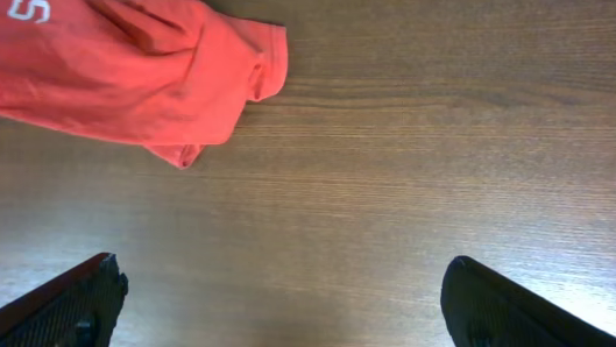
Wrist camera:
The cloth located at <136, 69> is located 35.3cm from the end effector's fingertips.
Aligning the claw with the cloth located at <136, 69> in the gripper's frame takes 15.4cm left and 2.9cm down.
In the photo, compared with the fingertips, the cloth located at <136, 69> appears higher.
